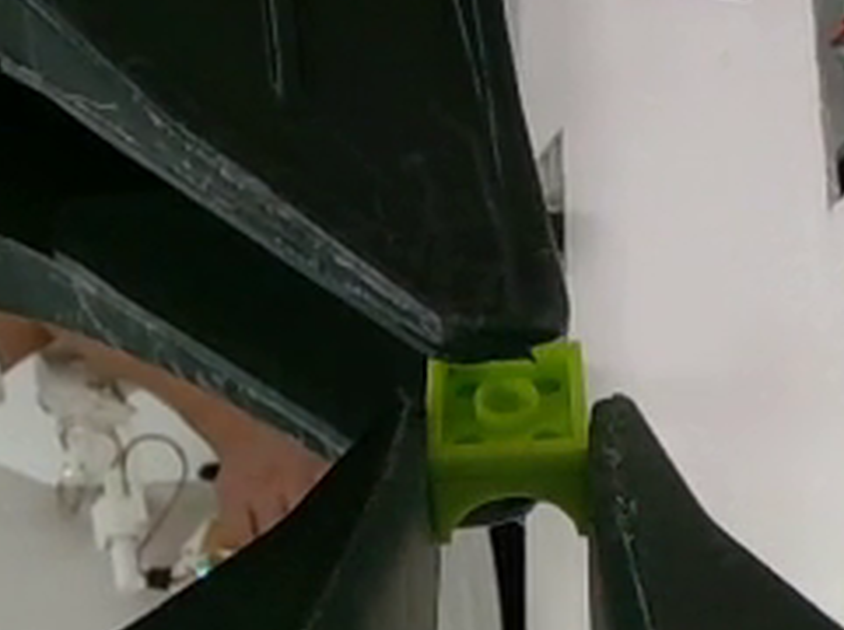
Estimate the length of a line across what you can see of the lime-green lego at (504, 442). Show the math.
Actual size ≈ 1.5 cm
Endpoints: (432, 446), (586, 438)
Size in pixels = √((586 − 432)² + (446 − 438)²) = 154 px
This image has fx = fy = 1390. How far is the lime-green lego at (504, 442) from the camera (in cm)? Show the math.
Distance from the camera = focal length × actual size / size in pixels = 1390 × 1.5 / 154 = 13.5 cm
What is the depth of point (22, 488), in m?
0.998
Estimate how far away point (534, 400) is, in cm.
13.7
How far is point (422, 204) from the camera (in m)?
0.138
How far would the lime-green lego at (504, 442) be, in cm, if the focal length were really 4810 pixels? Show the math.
Distance from the camera = focal length × actual size / size in pixels = 4810 × 1.5 / 154 = 46.9 cm
